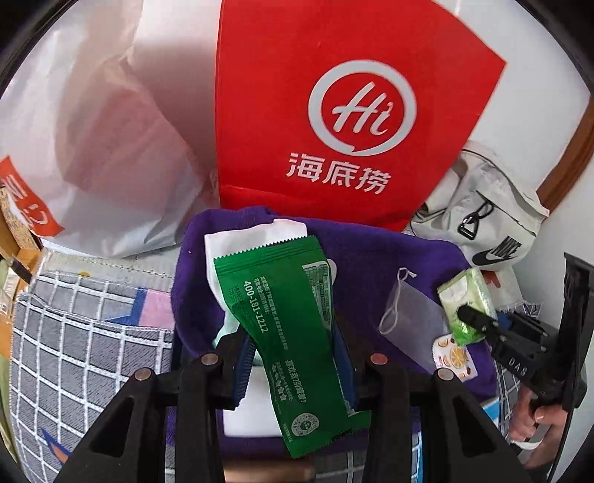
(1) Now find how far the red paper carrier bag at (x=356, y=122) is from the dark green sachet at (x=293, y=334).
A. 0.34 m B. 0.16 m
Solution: B
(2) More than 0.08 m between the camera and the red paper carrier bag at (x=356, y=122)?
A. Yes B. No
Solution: A
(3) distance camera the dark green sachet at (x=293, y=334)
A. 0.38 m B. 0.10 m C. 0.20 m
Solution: B
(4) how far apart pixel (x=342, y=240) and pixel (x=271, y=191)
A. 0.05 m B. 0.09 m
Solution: B
